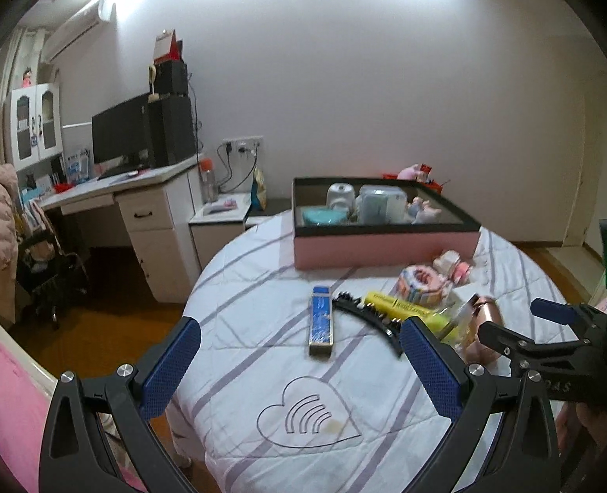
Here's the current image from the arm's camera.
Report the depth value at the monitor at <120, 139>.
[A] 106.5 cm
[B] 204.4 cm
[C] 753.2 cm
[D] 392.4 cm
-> A
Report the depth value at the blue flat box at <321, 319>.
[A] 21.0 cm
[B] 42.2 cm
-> A
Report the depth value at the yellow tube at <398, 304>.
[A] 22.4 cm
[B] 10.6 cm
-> A
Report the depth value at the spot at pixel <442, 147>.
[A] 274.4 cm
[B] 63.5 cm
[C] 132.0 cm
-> C
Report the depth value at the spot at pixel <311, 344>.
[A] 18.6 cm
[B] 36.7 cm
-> A
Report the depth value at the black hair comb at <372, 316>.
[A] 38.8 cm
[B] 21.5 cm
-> B
